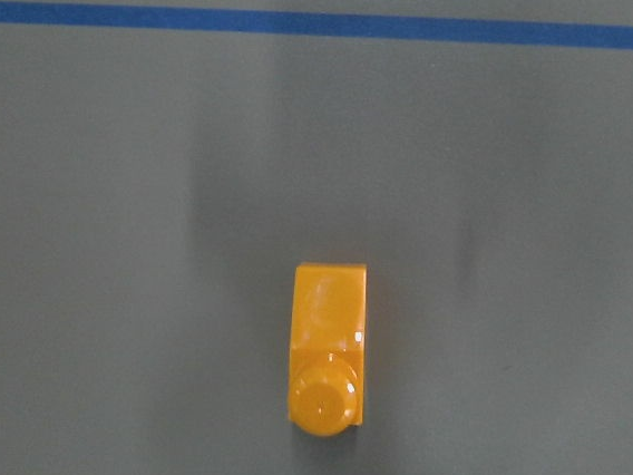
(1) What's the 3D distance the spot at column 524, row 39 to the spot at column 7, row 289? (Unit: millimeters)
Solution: Approximately 275 mm.
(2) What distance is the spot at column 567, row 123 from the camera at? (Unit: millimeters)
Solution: Close to 231 mm.
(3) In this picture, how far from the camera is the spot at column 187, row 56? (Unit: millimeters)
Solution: That's 245 mm.
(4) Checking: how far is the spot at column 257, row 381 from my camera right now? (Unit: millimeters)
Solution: 251 mm, roughly.
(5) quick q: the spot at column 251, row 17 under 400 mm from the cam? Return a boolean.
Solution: True
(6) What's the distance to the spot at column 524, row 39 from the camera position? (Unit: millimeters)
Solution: Estimated at 230 mm.
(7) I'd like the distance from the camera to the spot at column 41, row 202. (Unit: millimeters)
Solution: Depth: 256 mm.
